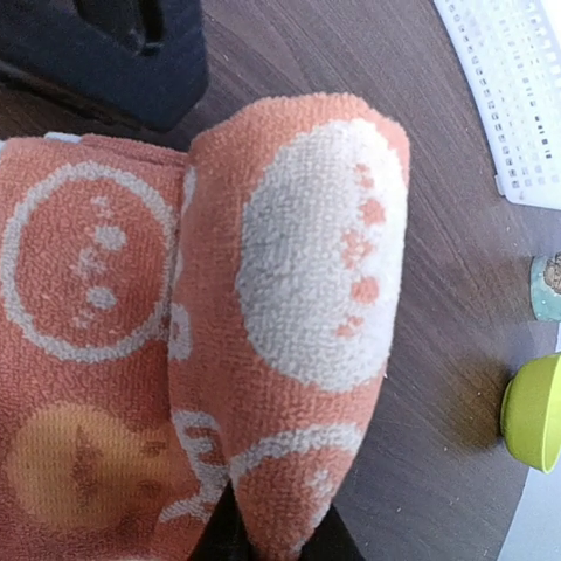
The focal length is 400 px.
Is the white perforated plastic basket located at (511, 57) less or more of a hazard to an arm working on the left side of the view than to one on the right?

less

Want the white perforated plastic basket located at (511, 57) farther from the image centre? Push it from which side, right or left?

left

